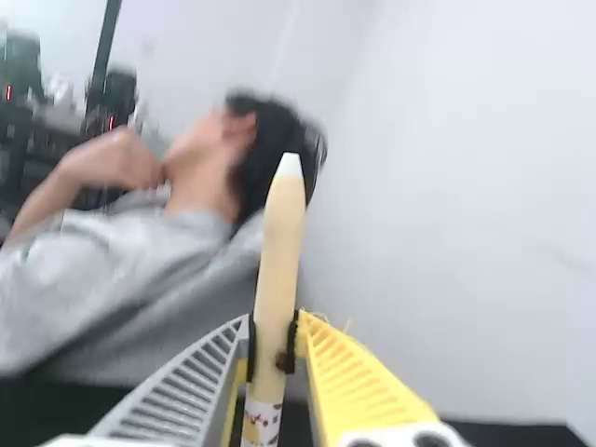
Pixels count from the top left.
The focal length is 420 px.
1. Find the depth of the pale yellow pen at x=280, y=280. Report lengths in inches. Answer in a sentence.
The depth of the pale yellow pen at x=280, y=280 is 4.8 inches.
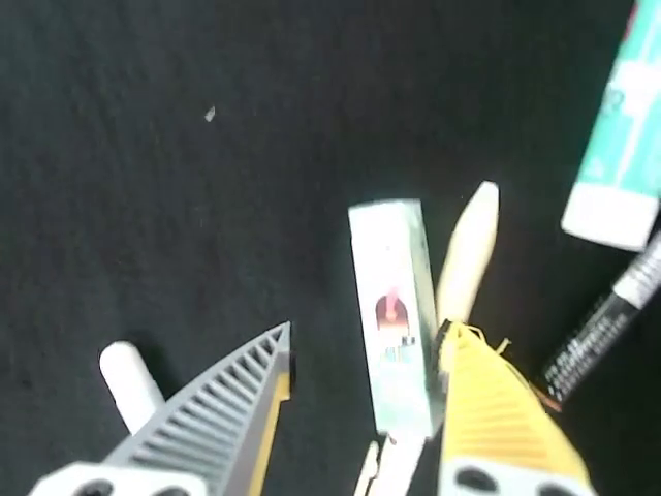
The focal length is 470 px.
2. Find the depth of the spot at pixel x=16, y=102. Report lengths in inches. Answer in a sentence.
The depth of the spot at pixel x=16, y=102 is 5.3 inches.
